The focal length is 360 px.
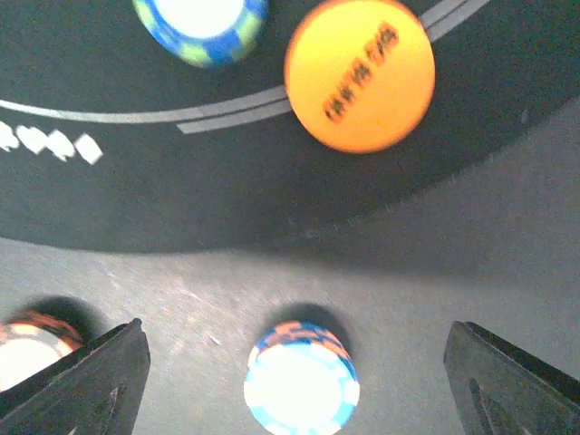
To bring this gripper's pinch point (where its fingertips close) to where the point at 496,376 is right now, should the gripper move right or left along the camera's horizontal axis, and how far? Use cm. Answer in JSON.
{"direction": "right", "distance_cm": 4.0}

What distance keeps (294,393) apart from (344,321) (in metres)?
0.033

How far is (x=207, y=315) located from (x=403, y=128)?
0.335 ft

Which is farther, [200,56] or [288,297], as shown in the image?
[288,297]

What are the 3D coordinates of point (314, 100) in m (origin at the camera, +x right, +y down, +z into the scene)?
(0.009, -0.040, 0.119)

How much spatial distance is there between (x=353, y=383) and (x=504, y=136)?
0.102 m

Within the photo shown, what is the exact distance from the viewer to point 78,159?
0.131 metres

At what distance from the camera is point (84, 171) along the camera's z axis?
0.131 m

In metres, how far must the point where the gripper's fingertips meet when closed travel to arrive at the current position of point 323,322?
0.047

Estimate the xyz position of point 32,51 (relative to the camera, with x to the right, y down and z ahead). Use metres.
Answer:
(-0.090, -0.059, 0.124)

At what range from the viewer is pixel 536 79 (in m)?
0.120

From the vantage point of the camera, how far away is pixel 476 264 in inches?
5.25

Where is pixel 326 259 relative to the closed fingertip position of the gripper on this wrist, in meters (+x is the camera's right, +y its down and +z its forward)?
(0.013, -0.018, 0.040)

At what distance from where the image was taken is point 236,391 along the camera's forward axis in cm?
14.7

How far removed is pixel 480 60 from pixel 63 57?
0.476ft

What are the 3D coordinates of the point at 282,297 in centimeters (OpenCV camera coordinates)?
(-0.2, 3.1, 13.9)

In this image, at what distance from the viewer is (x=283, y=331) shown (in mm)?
136

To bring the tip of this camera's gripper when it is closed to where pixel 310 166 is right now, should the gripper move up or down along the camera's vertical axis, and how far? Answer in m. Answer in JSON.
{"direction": "up", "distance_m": 0.052}

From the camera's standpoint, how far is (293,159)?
0.419 feet

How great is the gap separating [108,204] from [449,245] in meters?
0.130

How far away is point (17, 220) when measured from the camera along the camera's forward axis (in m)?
0.136

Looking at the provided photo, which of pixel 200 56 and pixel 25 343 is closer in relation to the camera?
pixel 200 56

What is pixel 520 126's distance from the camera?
12.3 cm

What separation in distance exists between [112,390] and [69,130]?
95 millimetres
